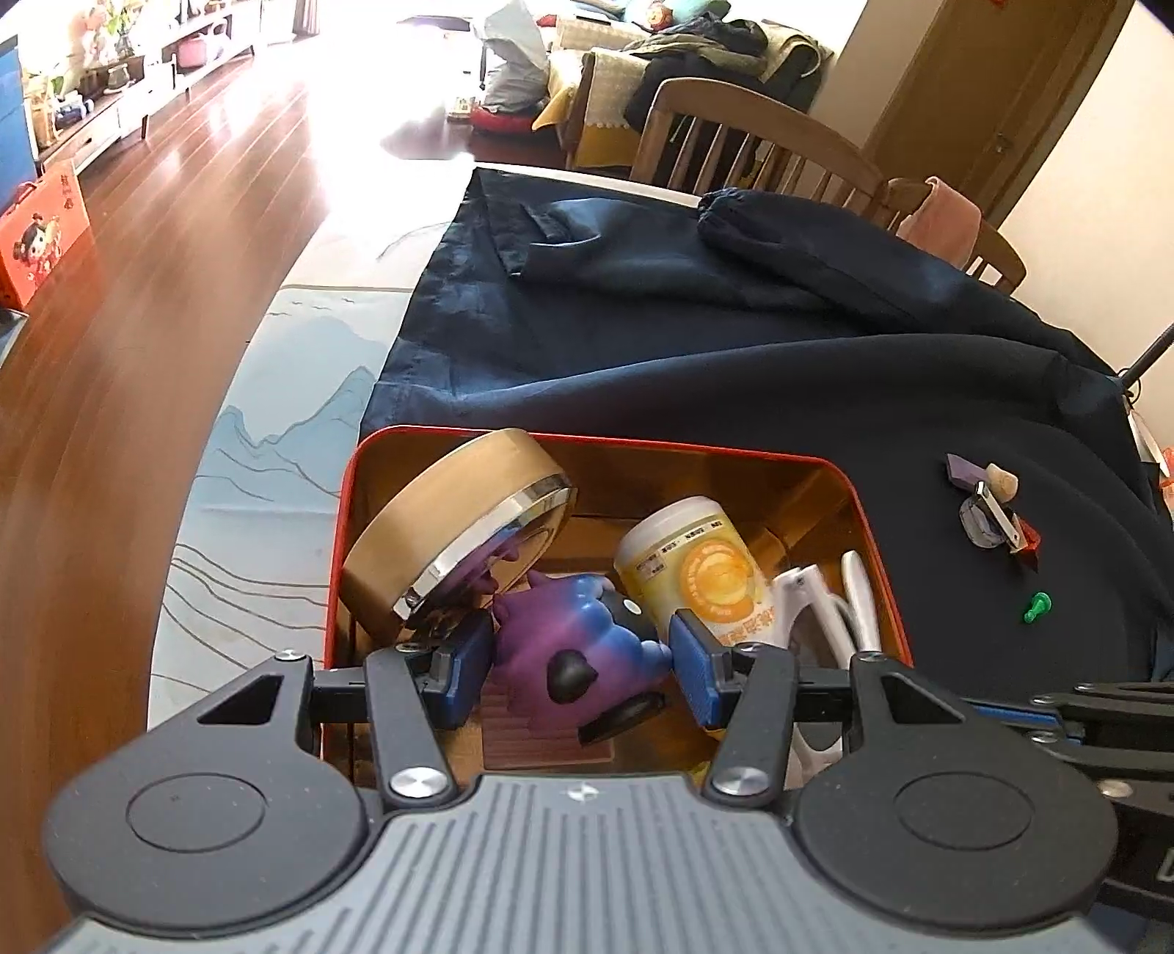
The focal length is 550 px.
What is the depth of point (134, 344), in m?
1.086
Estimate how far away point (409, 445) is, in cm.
16.2
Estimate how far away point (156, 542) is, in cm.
86.9
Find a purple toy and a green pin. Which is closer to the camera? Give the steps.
Purple toy: at (569, 667), depth ≈ 12.5 cm
Green pin: at (1041, 601), depth ≈ 27.0 cm
Depths: 12.5 < 27.0
Closer: purple toy
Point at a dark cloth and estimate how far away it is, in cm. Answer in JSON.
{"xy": [764, 323], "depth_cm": 34.3}
